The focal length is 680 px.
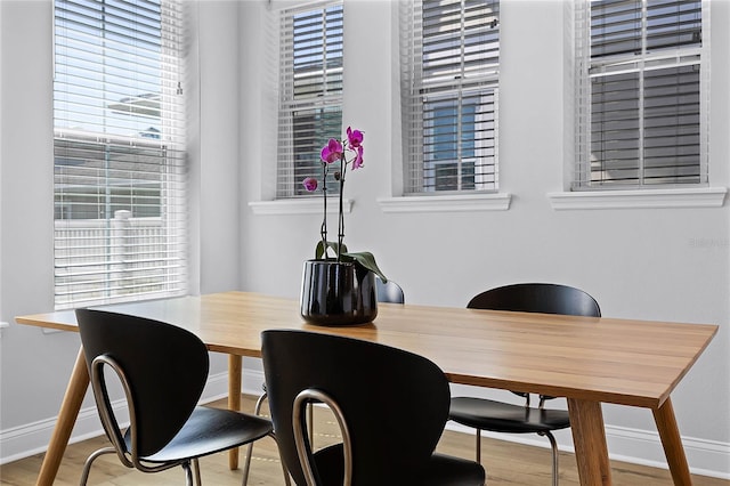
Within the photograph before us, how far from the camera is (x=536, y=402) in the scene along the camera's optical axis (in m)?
3.06

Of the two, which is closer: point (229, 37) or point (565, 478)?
point (565, 478)

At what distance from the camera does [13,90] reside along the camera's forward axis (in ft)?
9.44

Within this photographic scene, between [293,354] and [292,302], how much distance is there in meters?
1.17

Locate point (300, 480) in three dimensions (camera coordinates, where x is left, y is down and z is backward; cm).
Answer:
(13, 48, -138)

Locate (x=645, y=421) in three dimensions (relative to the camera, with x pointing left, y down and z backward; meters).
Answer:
(-1.18, 0.75, -2.89)

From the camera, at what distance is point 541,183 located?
3086 mm

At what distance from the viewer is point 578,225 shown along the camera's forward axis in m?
3.00

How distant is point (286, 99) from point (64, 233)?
1.52 metres

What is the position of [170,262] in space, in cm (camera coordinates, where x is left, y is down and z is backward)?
(108, 11, -380)

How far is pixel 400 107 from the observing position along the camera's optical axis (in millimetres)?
3523

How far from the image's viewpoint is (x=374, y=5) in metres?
3.54

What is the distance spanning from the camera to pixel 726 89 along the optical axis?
8.79ft

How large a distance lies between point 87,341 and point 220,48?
8.77 feet

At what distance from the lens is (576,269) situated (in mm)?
3023

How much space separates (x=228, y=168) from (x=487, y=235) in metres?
1.67

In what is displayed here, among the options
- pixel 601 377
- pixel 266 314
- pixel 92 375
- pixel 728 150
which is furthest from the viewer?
pixel 728 150

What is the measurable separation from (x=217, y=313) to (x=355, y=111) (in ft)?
5.88

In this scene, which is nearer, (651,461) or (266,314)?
(266,314)

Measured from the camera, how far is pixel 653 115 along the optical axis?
114 inches

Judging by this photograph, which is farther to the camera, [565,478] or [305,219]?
[305,219]

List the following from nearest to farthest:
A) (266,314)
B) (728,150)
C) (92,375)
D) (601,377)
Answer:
(601,377) < (92,375) < (266,314) < (728,150)

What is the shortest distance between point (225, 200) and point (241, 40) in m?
0.96
